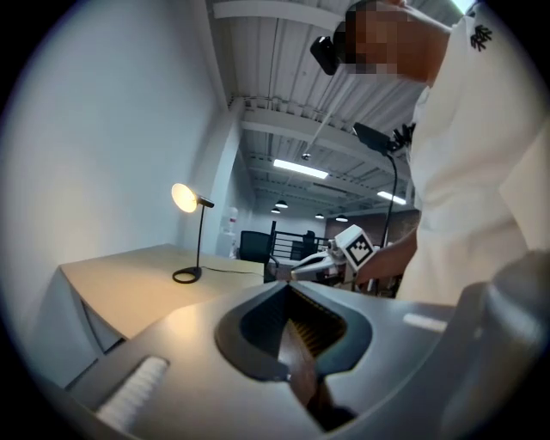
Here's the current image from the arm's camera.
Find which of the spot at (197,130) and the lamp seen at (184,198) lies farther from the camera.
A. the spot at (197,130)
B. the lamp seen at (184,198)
A.
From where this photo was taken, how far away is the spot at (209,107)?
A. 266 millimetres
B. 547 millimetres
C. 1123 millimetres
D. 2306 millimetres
C.
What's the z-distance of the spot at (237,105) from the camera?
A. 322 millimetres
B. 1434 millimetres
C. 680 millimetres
B.
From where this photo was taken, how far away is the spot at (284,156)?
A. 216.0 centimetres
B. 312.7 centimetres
B.
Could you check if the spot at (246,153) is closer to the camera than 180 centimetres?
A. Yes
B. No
B.
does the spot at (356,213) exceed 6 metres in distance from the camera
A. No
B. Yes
A.
